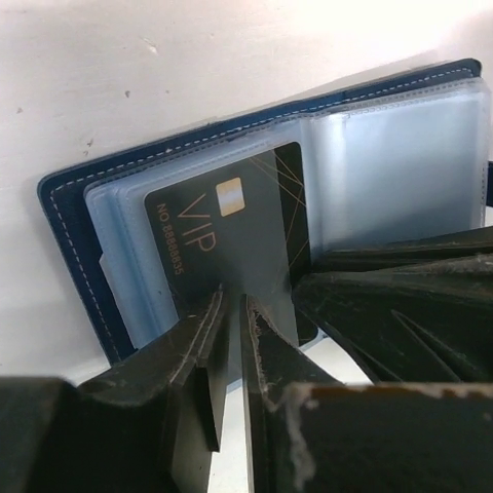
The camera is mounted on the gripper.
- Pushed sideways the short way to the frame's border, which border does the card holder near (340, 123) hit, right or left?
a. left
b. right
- b. right
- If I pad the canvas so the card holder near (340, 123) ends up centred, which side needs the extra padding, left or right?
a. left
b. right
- b. right
